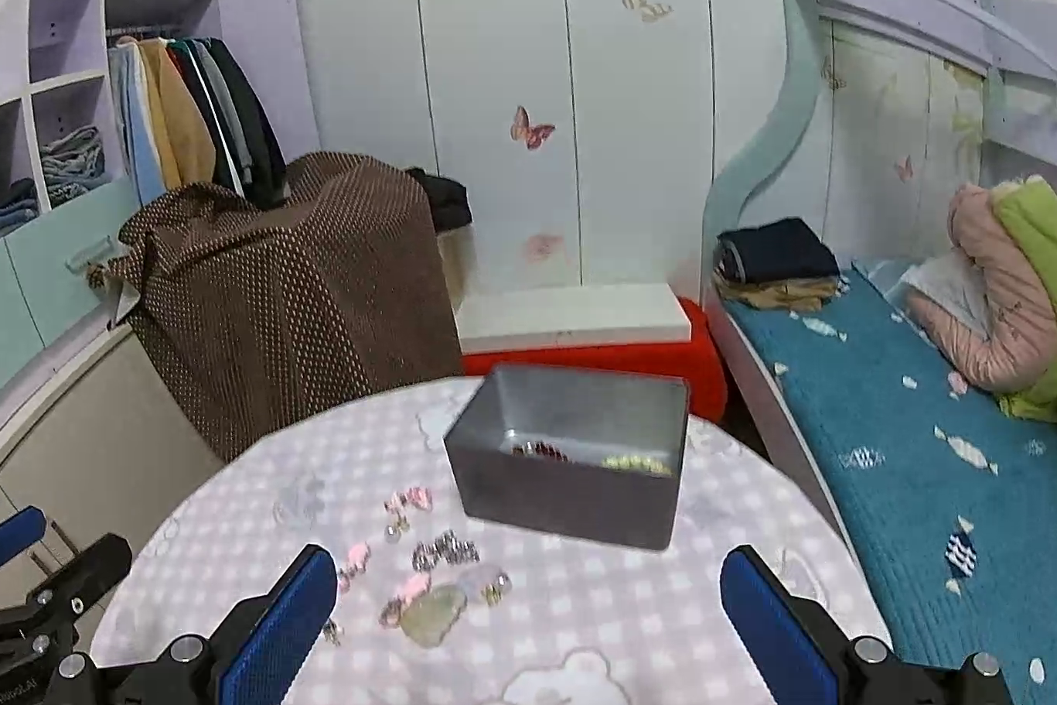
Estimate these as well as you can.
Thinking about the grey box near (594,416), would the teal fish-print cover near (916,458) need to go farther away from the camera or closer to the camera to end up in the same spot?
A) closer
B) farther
A)
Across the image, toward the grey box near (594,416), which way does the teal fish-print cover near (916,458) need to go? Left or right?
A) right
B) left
B)
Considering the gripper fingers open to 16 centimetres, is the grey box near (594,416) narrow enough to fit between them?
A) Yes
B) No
A)
